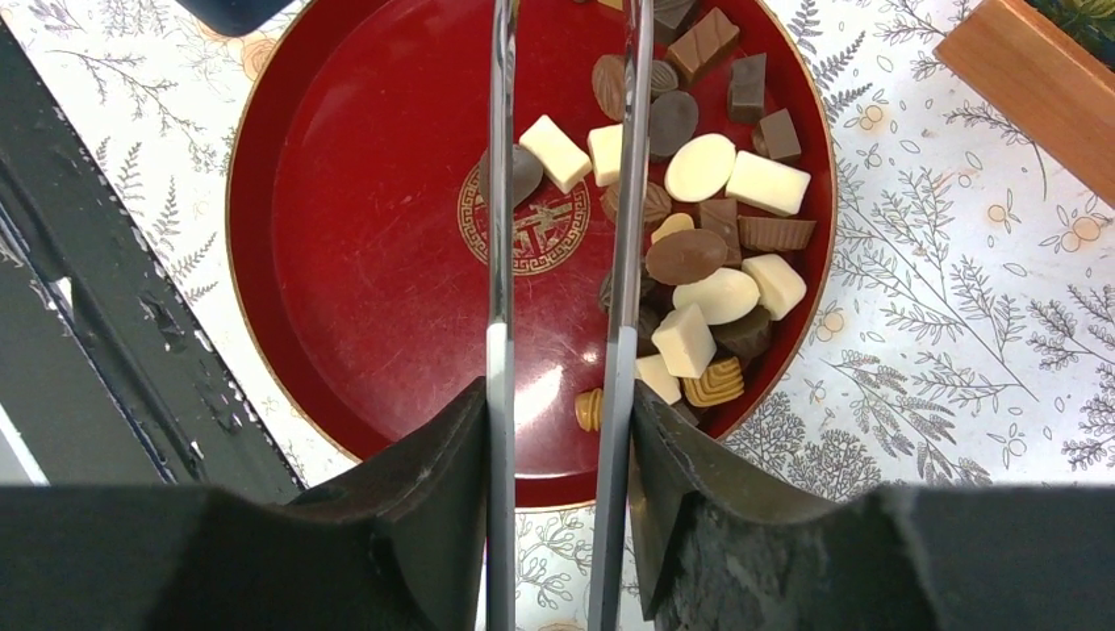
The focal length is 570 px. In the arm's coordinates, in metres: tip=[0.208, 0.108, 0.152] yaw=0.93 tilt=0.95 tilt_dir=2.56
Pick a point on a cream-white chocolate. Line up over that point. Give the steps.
Cream-white chocolate: pixel (567, 164)
Going straight down, the gripper lands at: (587, 378)
Offset right in the picture ≈ -0.008 m
Offset up in the picture ≈ 0.106 m
Picture right, in the arm's axes = (cos(yaw), sin(yaw)) = (cos(0.93), sin(0.93)) = (0.598, 0.802)
Picture up, in the arm's axes = (-sin(yaw), cos(yaw)) = (-0.802, 0.598)
Move = offset right * picture right + offset up * picture up = -0.008 * (0.598, 0.802) + 0.106 * (-0.802, 0.598) = (-0.090, 0.057) m
New position = tip + move = (0.208, 0.108) + (-0.090, 0.057) = (0.118, 0.165) m
Length of the move = sqrt((-0.090)^2 + 0.057^2) = 0.107 m
Lined up before the move (within 0.02 m)? 0.107 >= 0.02, so no
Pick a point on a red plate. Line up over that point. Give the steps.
Red plate: pixel (358, 226)
Going straight down, the gripper lands at: (587, 378)
Offset right in the picture ≈ -0.124 m
Offset up in the picture ≈ 0.082 m
Picture right, in the arm's axes = (cos(yaw), sin(yaw)) = (cos(0.93), sin(0.93)) = (0.598, 0.802)
Picture up, in the arm's axes = (-sin(yaw), cos(yaw)) = (-0.802, 0.598)
Move = offset right * picture right + offset up * picture up = -0.124 * (0.598, 0.802) + 0.082 * (-0.802, 0.598) = (-0.140, -0.050) m
New position = tip + move = (0.208, 0.108) + (-0.140, -0.050) = (0.068, 0.058) m
Length of the move = sqrt((-0.140)^2 + (-0.050)^2) = 0.149 m
Lined up before the move (within 0.02 m)? 0.149 >= 0.02, so no
